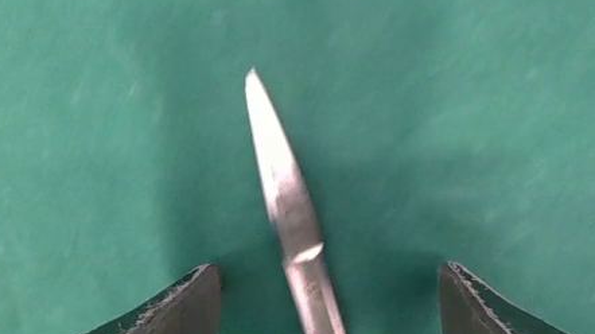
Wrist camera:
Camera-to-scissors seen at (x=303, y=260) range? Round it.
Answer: Close to 15cm.
